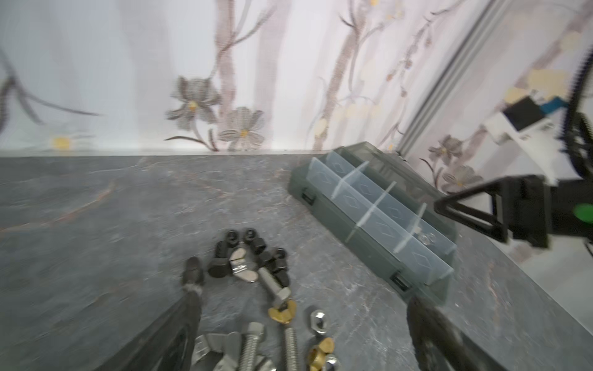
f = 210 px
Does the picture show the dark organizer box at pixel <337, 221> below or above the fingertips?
above
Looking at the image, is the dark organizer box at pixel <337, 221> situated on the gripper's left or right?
right
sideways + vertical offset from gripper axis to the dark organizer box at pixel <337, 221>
right by 2.4 in, down by 4.8 in
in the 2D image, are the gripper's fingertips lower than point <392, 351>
no
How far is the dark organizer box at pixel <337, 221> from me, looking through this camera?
13.6 in
